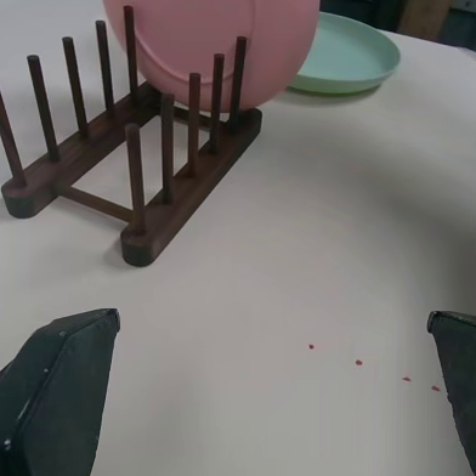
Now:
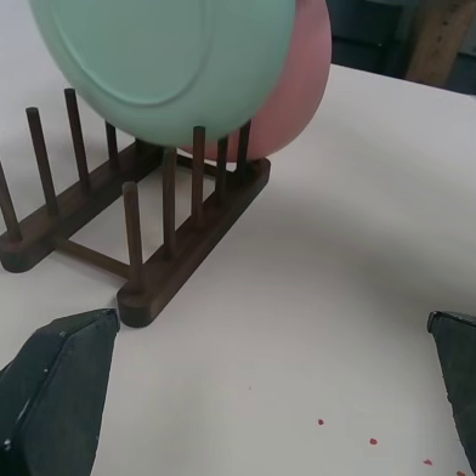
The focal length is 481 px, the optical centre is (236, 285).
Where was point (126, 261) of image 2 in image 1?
[128, 204]
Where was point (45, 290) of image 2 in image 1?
[51, 234]
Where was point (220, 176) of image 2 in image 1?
[214, 126]
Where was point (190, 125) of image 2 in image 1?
[187, 72]
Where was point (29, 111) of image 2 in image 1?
[30, 58]
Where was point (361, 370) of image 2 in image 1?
[349, 303]
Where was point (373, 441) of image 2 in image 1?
[359, 363]
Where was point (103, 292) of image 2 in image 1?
[106, 236]
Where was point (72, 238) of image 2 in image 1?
[75, 185]
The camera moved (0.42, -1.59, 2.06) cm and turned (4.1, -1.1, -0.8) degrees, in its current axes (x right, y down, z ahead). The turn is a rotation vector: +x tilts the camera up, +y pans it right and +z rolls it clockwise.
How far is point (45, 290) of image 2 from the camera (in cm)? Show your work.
Same point in image 1: (51, 234)
Lens distortion: small
Corrected for the turn = (51, 234) rotated by (-4.1, 1.1, 0.8) degrees = (63, 266)
Disparity in y = 266 − 290 = -24 px
Pixels from centre = 266 − 285 = -19 px
Depth = (focal length × move down − pixels from centre × move ahead) / disparity = (481 × (-1.59) − (-19) × 2.06) / (-24) = (-764.79 − (-39.14)) / (-24) = -725.65 / (-24) = 30.2 cm
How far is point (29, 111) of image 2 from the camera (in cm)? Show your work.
Same point in image 1: (30, 58)
Lens distortion: small
Corrected for the turn = (30, 58) rotated by (-4.1, 1.1, 0.8) degrees = (50, 98)
Disparity in x = 50 − 29 = 21 px
Pixels from centre = 50 − 236 = -186 px
Depth = (focal length × move right − pixels from centre × move ahead) / disparity = (481 × 0.42 − (-186) × 2.06) / 21 = (202.02 − (-383.16)) / 21 = 585.18 / 21 = 27.9 cm
